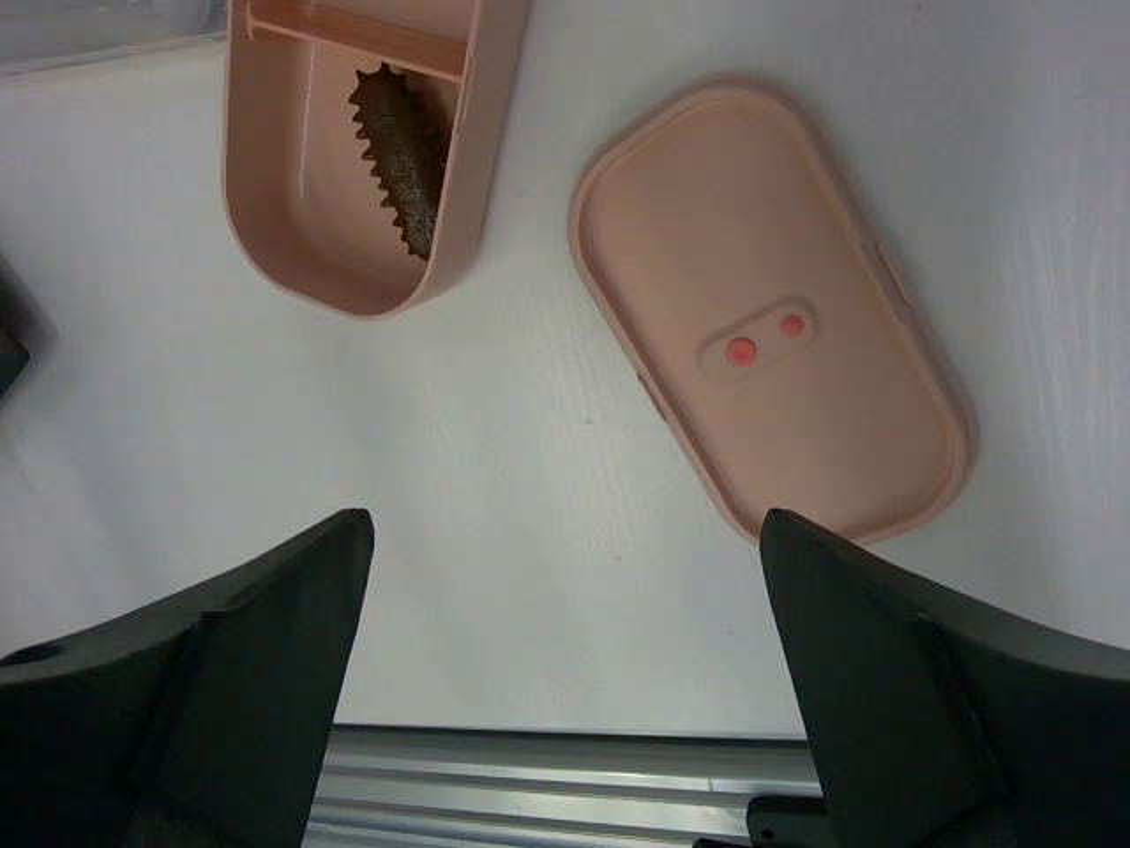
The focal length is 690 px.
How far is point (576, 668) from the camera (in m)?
0.360
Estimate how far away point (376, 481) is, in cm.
36.3
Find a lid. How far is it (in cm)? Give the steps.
Position in the image: (728, 257)
Endpoints: (649, 118), (888, 534)
Apparent span = sqrt((888 - 649)**2 + (534 - 118)**2) = 480 px
Real span ~ 18.2 cm
Distance from the camera = focal length * real span / apparent span = 690 * 18.2 / 480 = 26.2 cm
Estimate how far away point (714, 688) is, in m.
0.335
